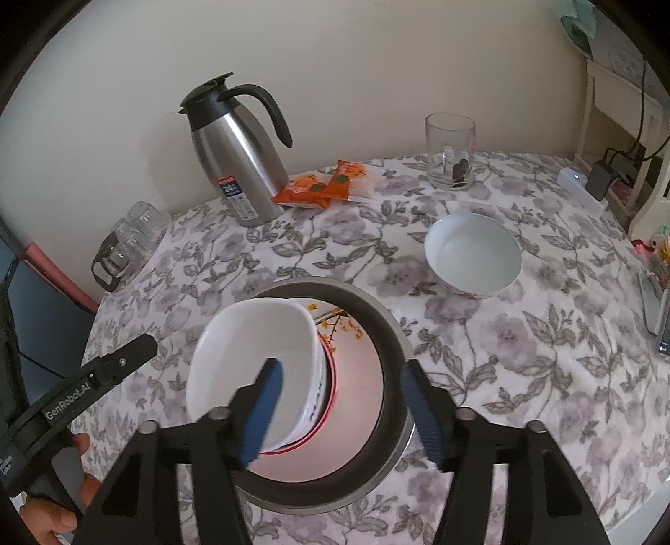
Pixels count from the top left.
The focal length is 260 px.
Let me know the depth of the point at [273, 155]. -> 37.6 cm, roughly.
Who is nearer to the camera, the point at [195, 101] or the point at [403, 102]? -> Closer: the point at [195, 101]
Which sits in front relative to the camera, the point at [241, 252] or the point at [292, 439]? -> Looks like the point at [292, 439].
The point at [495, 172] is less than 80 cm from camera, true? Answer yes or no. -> Yes.
